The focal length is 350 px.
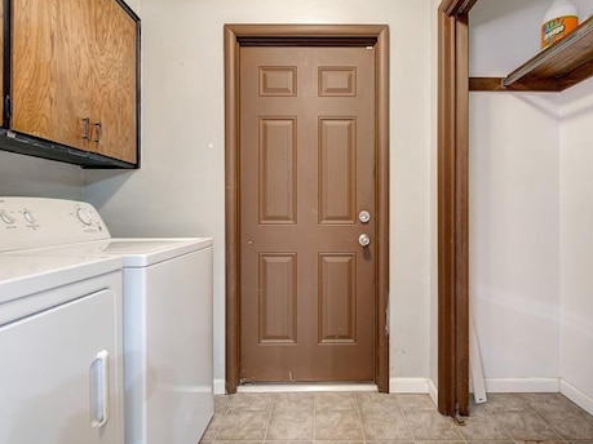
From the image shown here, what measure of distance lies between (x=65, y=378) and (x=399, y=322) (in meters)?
1.65

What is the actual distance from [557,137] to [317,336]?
69.0 inches

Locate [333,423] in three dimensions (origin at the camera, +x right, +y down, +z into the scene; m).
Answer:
(0.18, 0.97, 1.74)

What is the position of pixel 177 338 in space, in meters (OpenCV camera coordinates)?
(-0.43, 0.43, 1.34)

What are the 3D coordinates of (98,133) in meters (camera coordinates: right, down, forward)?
(-0.89, -0.40, 1.62)

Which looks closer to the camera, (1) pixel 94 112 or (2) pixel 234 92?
(1) pixel 94 112

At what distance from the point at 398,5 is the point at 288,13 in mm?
624

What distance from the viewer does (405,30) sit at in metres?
1.95

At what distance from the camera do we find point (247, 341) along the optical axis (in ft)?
6.94

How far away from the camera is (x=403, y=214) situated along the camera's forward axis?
2.00 meters

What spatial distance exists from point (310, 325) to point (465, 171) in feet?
3.95

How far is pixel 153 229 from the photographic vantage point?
205 cm

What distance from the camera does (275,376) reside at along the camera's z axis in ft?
6.93

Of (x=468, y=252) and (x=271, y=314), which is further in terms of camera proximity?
(x=271, y=314)

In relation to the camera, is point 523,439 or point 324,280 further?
point 324,280

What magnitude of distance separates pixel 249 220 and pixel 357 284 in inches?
28.9

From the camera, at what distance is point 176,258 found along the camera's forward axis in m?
1.32

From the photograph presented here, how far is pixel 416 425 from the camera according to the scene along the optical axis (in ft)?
5.61

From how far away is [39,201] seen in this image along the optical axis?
1442mm

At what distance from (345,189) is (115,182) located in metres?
1.31

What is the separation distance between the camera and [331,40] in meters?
1.99
